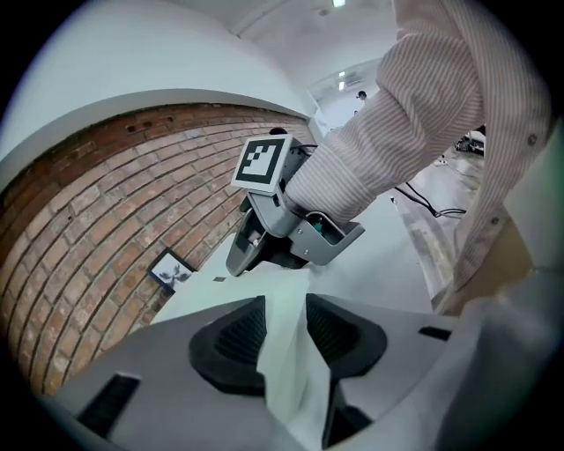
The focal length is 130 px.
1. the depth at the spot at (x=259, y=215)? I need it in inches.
About 5.0 in from the camera.
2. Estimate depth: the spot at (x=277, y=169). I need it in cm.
11.6 cm, roughly.
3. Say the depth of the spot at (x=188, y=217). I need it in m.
0.451 m from the camera.
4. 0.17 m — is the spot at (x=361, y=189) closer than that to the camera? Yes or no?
yes
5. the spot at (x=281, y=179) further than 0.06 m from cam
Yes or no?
yes
